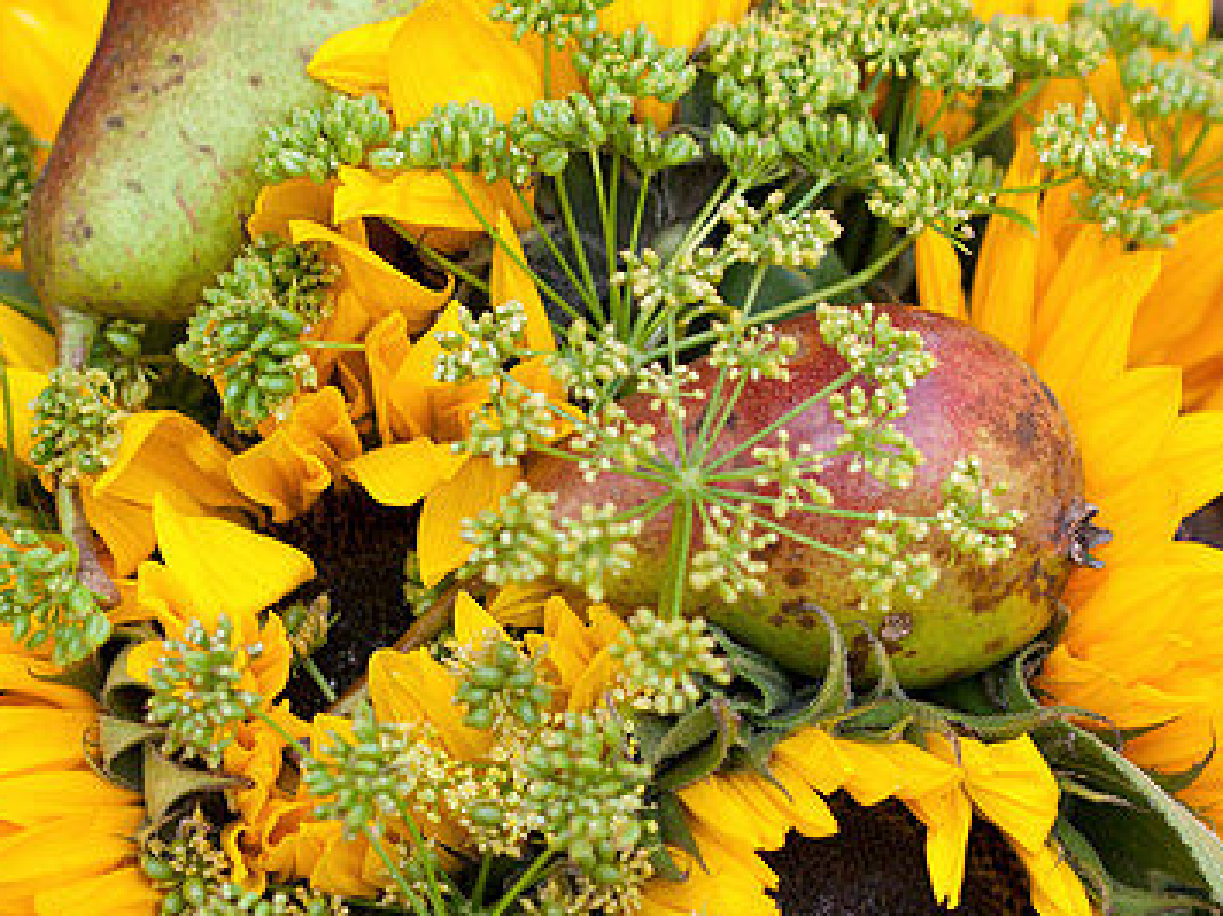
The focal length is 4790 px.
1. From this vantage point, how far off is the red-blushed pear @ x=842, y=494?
Approx. 62.1 cm
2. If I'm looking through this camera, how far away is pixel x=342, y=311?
Approx. 63.4 cm
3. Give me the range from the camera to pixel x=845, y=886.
Approx. 65.1 cm
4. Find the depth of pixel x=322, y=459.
Approx. 63.9 cm
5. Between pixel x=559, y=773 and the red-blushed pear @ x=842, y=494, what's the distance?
Approx. 5.4 cm
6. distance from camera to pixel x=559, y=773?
Approx. 60.7 cm
